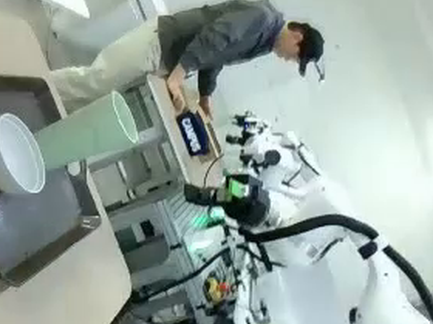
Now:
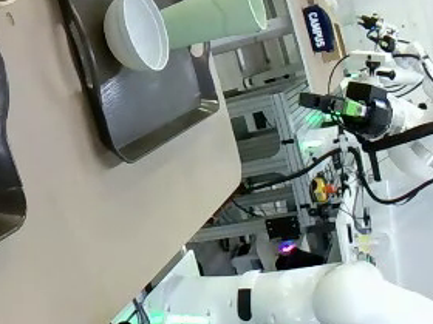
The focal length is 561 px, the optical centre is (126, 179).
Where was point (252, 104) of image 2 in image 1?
[138, 213]
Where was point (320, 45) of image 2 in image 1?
[196, 149]
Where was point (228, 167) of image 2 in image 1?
[117, 279]
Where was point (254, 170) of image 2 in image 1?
[146, 278]
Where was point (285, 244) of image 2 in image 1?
out of view
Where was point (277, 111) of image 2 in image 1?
[163, 218]
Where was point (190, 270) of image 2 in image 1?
out of view
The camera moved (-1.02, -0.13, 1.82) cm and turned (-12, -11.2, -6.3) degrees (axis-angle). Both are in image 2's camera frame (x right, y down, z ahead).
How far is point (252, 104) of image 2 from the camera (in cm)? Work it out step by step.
Same point in image 1: (138, 213)
Lens distortion: small
Corrected for the turn = (138, 213) rotated by (12, 11.2, 6.3) degrees = (253, 101)
Shift in y = 101 - 104 = -3 px, too small to triangulate
Estimated depth ~ 241.9 cm
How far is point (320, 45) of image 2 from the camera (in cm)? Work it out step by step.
Same point in image 1: (196, 149)
Lens distortion: too large to triangulate
Estimated depth ~ 229.5 cm
